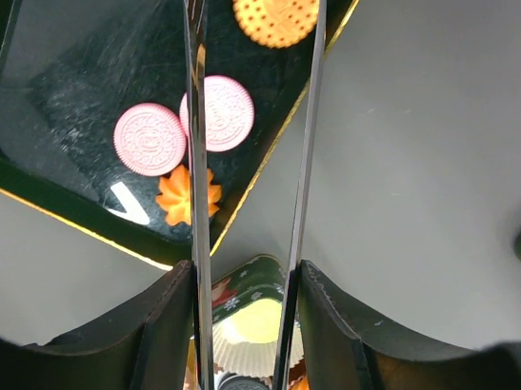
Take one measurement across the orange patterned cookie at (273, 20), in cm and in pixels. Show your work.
True span ≈ 4.3 cm
Edges: (237, 20), (316, 20)
Span in the image = 316 - 237 = 79 px
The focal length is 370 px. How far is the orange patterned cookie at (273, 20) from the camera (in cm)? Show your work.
Depth = focal length * true span / span in the image = 370 * 4.3 / 79 = 20.1 cm
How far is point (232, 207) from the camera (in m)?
0.237
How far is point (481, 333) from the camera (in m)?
0.292
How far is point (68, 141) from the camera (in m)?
0.244
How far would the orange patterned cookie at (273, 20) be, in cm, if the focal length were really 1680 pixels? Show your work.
Depth = focal length * true span / span in the image = 1680 * 4.3 / 79 = 91.4 cm
